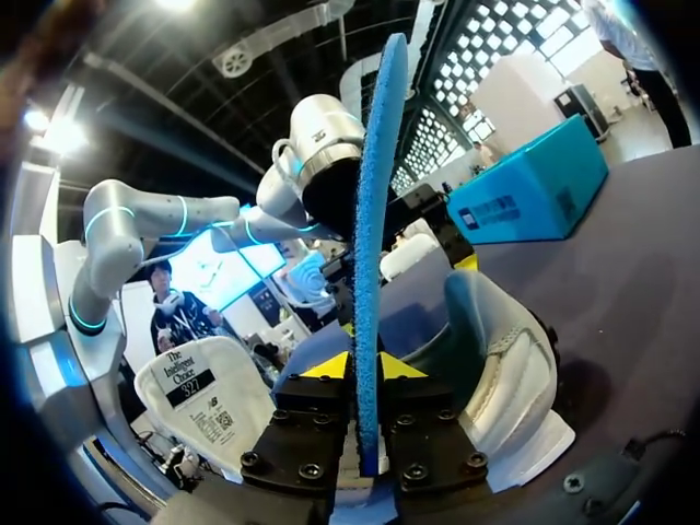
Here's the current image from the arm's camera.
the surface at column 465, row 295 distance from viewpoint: 10.1 centimeters
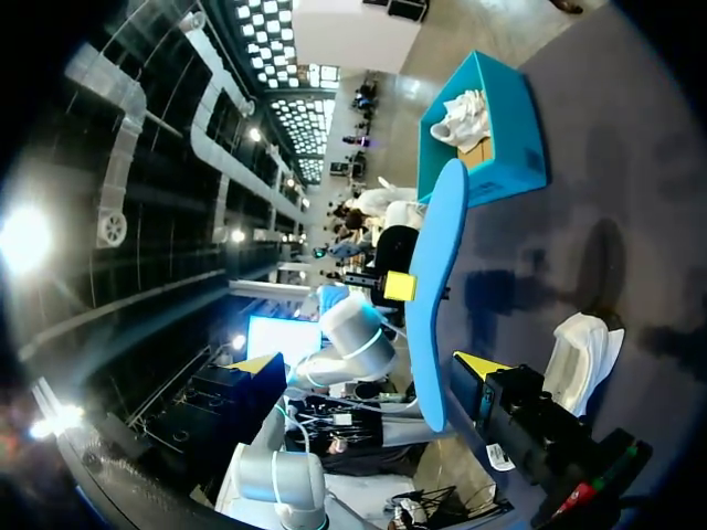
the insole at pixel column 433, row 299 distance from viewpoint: 16.3 centimeters
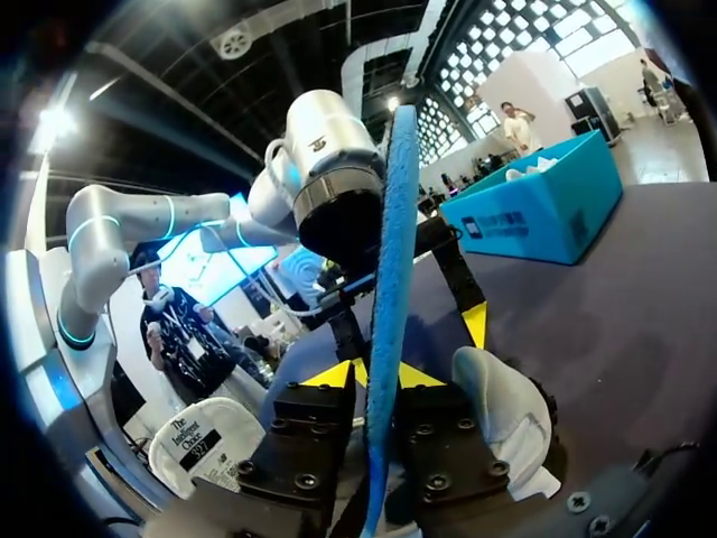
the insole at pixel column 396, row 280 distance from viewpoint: 6.5 centimeters
